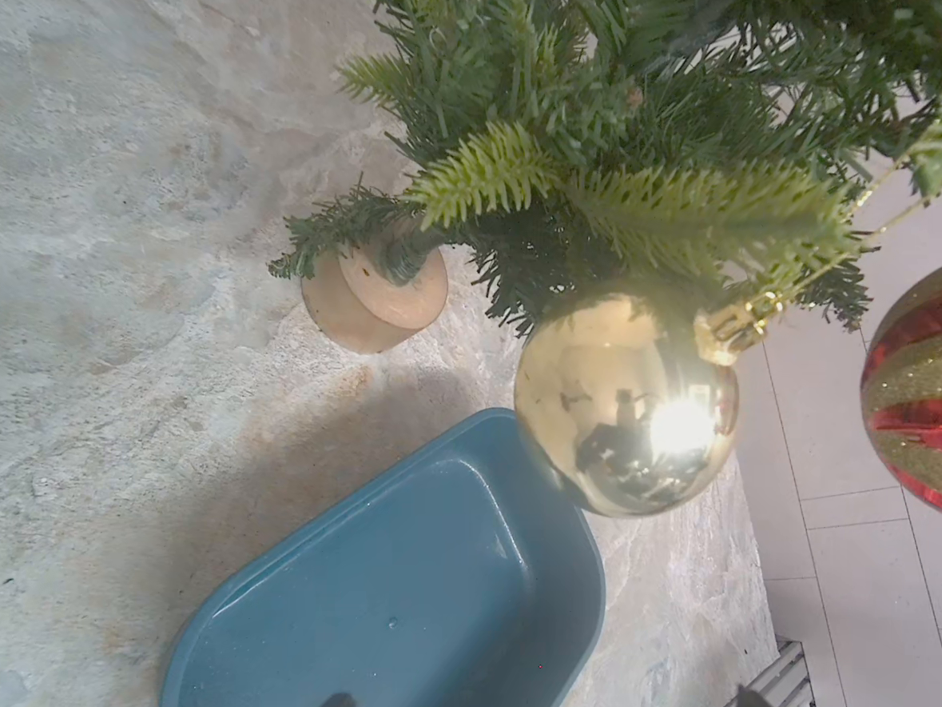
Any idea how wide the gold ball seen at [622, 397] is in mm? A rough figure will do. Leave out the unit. 46
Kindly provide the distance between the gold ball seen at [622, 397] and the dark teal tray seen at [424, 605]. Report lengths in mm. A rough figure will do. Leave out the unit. 264
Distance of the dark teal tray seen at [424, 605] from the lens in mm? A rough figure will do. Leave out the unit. 336
